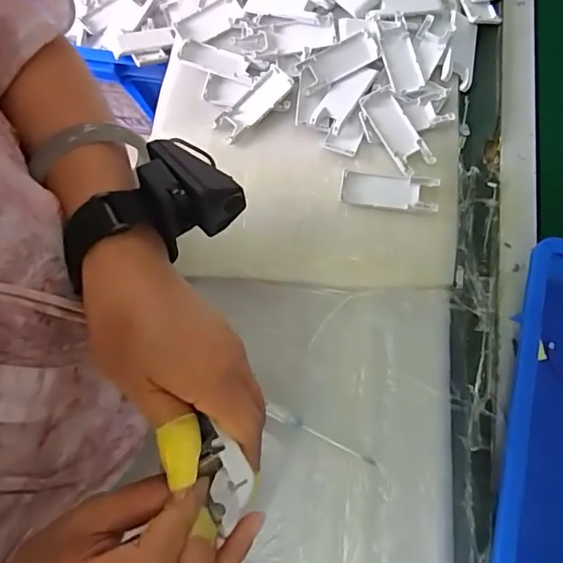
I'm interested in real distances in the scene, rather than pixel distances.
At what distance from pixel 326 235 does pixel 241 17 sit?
29.4 cm

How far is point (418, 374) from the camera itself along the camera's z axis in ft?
1.65

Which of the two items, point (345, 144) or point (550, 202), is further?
point (550, 202)

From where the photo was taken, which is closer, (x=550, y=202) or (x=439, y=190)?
(x=439, y=190)

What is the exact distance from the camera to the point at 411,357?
505mm

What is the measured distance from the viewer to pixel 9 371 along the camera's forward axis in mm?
272

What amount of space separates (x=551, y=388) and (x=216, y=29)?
54.5 cm

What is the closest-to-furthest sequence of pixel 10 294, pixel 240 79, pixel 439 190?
1. pixel 10 294
2. pixel 439 190
3. pixel 240 79

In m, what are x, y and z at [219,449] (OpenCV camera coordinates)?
(-0.028, 0.080, 0.277)

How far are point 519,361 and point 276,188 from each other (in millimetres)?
303

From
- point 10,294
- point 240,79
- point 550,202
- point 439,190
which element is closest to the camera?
point 10,294

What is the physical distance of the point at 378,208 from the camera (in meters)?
0.53

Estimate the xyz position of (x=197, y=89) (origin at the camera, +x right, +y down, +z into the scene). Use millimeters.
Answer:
(-98, -228, 588)

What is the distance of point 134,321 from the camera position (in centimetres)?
26.8

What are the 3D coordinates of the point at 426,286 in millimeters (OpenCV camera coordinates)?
(152, 3, 518)

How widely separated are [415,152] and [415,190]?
4.4cm

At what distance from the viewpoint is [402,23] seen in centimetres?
55.2

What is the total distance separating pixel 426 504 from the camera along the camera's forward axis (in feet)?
1.57

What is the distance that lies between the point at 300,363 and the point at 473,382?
6.71 inches

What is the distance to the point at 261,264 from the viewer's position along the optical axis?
1.778 ft

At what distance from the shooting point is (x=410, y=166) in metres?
0.53

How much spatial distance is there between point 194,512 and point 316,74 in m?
0.46

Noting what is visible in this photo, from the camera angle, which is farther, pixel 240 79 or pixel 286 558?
pixel 240 79
